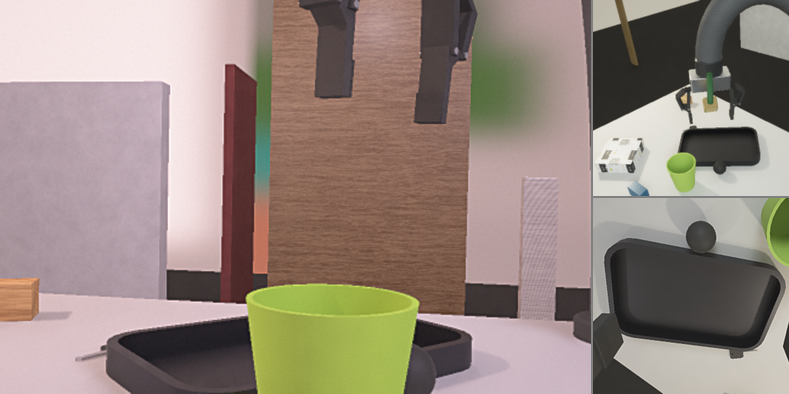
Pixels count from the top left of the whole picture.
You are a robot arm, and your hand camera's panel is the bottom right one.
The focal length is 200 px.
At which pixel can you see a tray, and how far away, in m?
[691, 295], 0.325 m

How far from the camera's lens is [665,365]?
0.42 meters

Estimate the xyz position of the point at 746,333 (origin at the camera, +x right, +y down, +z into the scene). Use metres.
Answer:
(0.105, 0.071, 0.356)

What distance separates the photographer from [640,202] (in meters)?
0.27

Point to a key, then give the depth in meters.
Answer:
(740, 354), 0.384 meters

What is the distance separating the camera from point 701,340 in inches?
14.08

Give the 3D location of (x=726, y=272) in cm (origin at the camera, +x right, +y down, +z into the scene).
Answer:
(5.6, -3.6, 29.8)

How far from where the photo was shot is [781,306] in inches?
12.67

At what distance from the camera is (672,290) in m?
0.32

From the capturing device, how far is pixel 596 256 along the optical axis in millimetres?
311

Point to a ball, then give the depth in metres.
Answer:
[701,237], 0.240 metres

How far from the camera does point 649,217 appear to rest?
0.899 ft

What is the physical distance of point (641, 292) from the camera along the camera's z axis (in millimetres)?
331
